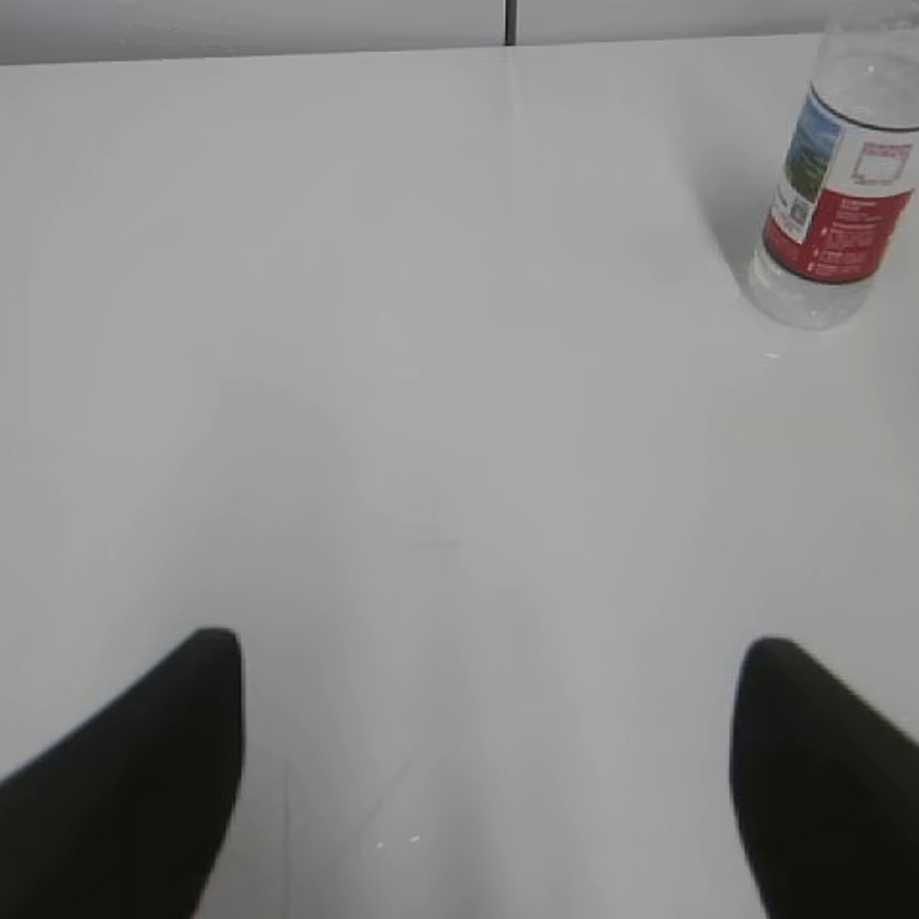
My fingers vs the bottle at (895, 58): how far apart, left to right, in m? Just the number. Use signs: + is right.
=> +0.162
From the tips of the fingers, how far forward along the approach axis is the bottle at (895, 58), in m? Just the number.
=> 0.309
